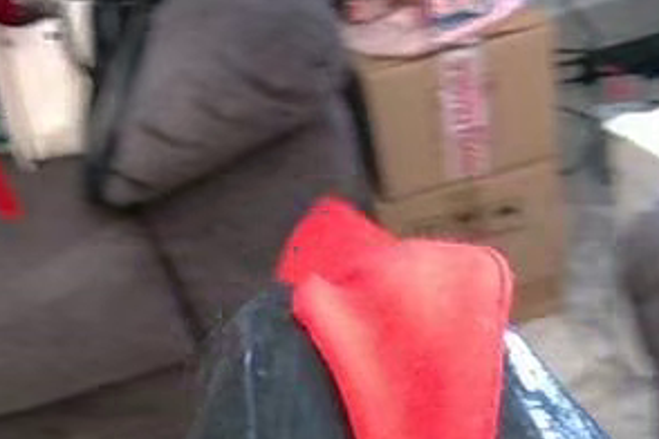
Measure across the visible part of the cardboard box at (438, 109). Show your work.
Actual size ≈ 21.3 cm
Endpoints: (373, 126), (551, 81)
Apparent size = √((551 − 373)² + (126 − 81)²) = 184 px
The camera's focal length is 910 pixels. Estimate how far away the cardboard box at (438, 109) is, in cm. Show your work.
Distance = focal length × actual size ÷ apparent size = 910 × 21.3 ÷ 184 = 105.3 cm
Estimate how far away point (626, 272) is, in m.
0.493
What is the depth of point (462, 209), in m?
1.134
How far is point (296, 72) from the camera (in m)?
0.839
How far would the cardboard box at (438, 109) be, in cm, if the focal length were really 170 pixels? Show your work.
Distance = focal length × actual size ÷ apparent size = 170 × 21.3 ÷ 184 = 19.7 cm
